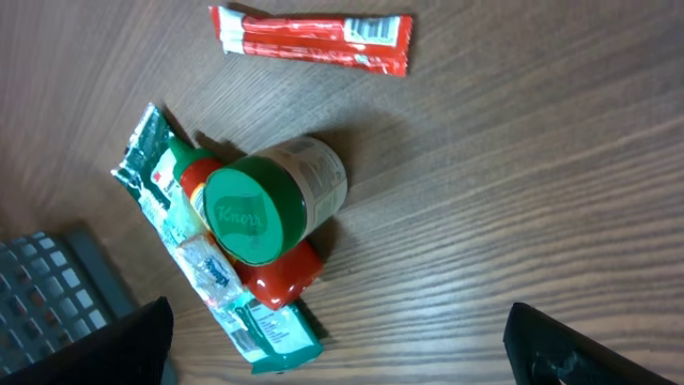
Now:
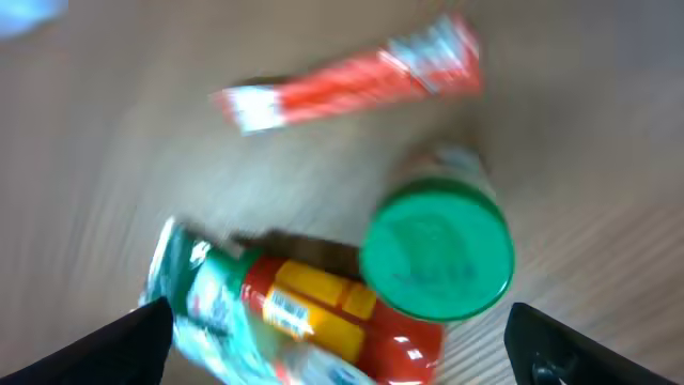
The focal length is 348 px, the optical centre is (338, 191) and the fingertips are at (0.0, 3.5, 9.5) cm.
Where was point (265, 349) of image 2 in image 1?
[187, 229]
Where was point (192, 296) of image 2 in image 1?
[155, 173]
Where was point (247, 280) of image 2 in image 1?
[186, 172]
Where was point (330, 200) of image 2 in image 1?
[272, 132]
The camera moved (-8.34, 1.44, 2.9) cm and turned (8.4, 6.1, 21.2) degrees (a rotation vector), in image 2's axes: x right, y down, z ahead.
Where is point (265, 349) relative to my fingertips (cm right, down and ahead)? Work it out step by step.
Same point in image 1: (187, 229)
Lens distortion: small
With the camera's turn undone = (187, 229) rotated by (-8.4, -6.1, -21.2) degrees = (171, 349)
Shift in x = 171 - 265 = -94 px
Pixels from centre = 171 - 338 = -167 px
Depth = (focal length * move right - pixels from centre * move ahead) / shift = (348 * (-8.34) - (-167) * 2.9) / (-94) = (-2902.32 - (-484.3)) / (-94) = -2418.02 / (-94) = 25.7 cm
Right of the camera = (x - centre x) * depth / focal length = (265 - 338) * 25.7 / 348 = -5.4 cm
Down from the camera = (y - centre y) * depth / focal length = (349 - 191) * 25.7 / 348 = 11.7 cm
Offset = (right, down, depth) - fingertips = (-5.4, 11.7, 25.7) - (0.0, 3.5, 9.5) = (-5.4, 8.2, 16.2) cm
Would the fingertips close on that exact spot? no
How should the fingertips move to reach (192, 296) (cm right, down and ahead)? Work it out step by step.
Same point in image 1: (155, 173)
Lens distortion: small
With the camera's turn undone = (155, 173) rotated by (-8.4, -6.1, -21.2) degrees = (118, 304)
Shift in x = 118 - 192 = -74 px
Pixels from centre = 118 - 338 = -220 px
Depth = (focal length * move right - pixels from centre * move ahead) / shift = (348 * (-8.34) - (-220) * 2.9) / (-74) = (-2902.32 - (-638)) / (-74) = -2264.32 / (-74) = 30.6 cm
Right of the camera = (x - centre x) * depth / focal length = (192 - 338) * 30.6 / 348 = -12.8 cm
Down from the camera = (y - centre y) * depth / focal length = (296 - 191) * 30.6 / 348 = 9.2 cm
Offset = (right, down, depth) - fingertips = (-12.8, 9.2, 30.6) - (0.0, 3.5, 9.5) = (-12.8, 5.7, 21.1) cm
Would the fingertips close on that exact spot? no
